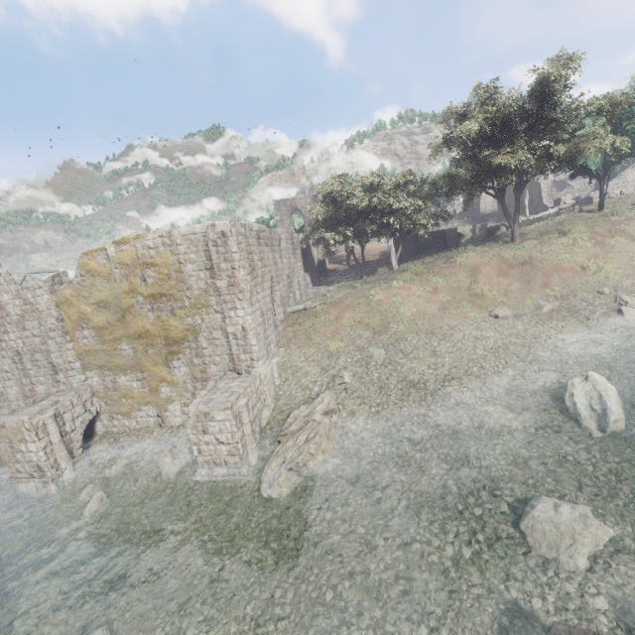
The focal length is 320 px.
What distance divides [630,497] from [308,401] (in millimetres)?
11368

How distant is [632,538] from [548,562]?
2.23 meters

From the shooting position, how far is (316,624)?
7.59 m

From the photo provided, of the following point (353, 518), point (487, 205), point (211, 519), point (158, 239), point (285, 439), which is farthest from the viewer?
point (487, 205)

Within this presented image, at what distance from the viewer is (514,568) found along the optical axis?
25.4 feet

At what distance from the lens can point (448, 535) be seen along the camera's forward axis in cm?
875

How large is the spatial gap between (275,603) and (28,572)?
30.8 ft

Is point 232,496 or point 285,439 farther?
point 285,439

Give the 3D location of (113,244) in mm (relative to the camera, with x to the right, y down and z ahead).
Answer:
(-9362, -3348, 14578)

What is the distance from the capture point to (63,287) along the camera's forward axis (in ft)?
50.9

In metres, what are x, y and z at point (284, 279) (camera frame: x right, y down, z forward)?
(-2.43, -2.79, 23.20)

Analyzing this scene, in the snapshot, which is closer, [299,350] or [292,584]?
[292,584]

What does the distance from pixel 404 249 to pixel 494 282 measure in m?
15.0

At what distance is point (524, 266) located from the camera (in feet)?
73.9

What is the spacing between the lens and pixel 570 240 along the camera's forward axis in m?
23.0

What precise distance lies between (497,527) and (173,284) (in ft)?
49.8

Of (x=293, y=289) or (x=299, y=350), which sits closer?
(x=299, y=350)

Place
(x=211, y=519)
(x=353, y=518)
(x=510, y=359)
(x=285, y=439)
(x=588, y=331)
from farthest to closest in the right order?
(x=588, y=331) → (x=510, y=359) → (x=285, y=439) → (x=211, y=519) → (x=353, y=518)

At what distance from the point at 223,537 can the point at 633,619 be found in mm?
10299

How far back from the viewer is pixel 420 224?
2798 centimetres

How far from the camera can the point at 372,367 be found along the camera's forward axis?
1650cm

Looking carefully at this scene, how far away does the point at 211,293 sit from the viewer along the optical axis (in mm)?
14906

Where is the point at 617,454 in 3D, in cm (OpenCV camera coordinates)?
(951, 436, 1006)
